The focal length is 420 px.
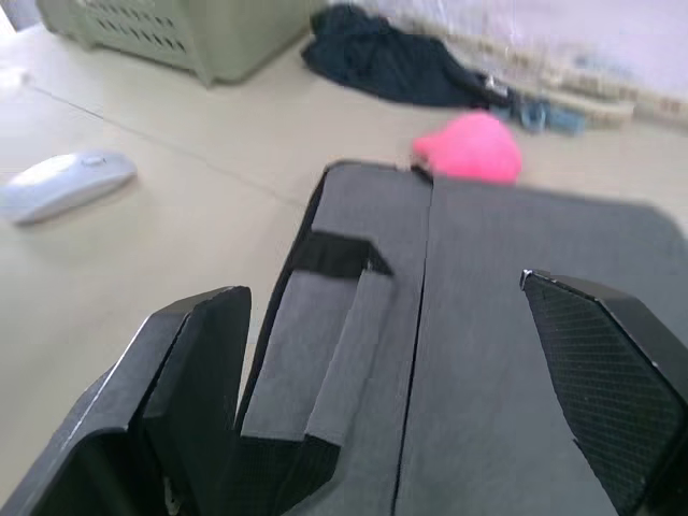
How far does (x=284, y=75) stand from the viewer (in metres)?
0.545

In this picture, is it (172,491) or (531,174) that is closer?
(172,491)

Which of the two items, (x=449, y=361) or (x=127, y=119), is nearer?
(x=449, y=361)

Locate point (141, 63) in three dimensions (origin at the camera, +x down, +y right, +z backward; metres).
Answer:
(-0.250, -0.263, -0.550)

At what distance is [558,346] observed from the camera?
0.089 metres

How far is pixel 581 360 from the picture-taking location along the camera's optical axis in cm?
7.9

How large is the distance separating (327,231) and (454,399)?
0.135m

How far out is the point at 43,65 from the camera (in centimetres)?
54.3

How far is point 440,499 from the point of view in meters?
0.196

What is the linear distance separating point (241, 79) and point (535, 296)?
0.521 m

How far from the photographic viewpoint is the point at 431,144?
0.400m

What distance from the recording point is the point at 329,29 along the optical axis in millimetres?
534

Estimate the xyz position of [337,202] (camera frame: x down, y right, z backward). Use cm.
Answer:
(-3.9, -0.4, -31.6)

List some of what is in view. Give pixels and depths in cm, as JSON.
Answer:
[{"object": "bag", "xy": [484, 323], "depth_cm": 25.8}]

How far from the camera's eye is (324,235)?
292 millimetres

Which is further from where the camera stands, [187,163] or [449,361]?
[187,163]

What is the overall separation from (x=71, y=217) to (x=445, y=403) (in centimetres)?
34.8

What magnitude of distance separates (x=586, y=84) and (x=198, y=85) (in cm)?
45.7
